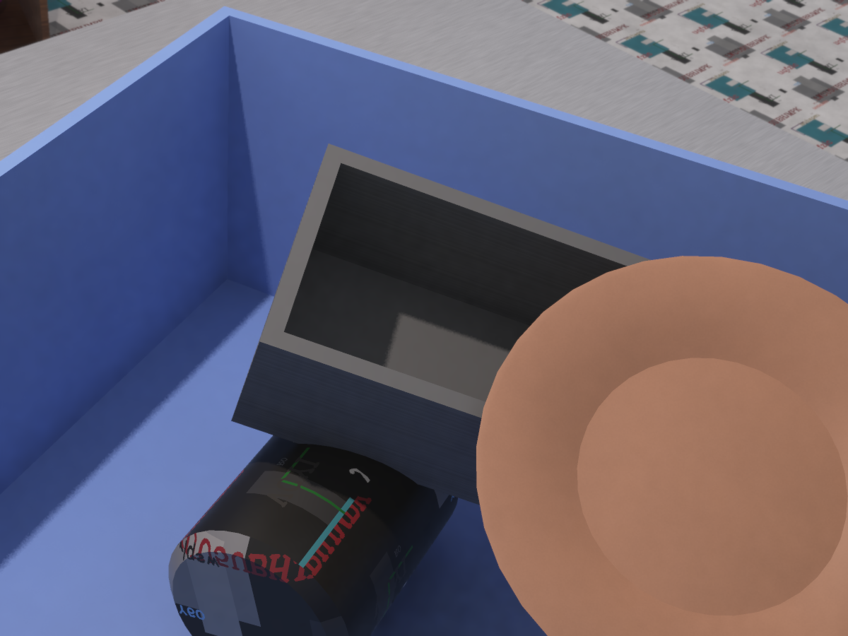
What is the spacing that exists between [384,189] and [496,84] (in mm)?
460

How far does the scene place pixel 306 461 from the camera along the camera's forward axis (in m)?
0.614

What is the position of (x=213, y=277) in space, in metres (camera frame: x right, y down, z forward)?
(-0.119, -0.023, 0.833)

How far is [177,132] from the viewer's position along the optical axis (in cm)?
73.9

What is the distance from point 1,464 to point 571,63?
57.5 centimetres

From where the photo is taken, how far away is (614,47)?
3.706 ft

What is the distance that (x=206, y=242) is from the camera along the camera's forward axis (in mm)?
811

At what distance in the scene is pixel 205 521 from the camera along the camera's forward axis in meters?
0.597

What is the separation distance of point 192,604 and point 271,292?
0.267 m

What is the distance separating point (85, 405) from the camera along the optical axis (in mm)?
747

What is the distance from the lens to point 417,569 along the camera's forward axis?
687 millimetres

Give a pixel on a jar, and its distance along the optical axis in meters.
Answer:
(304, 545), 0.580 meters

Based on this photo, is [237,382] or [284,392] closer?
[284,392]

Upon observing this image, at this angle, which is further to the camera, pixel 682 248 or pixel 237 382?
pixel 237 382

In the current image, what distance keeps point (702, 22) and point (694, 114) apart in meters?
1.847

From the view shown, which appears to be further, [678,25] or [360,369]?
[678,25]

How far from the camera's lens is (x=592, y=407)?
0.582 metres

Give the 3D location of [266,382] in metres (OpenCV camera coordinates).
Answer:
(-0.063, 0.026, 0.590)
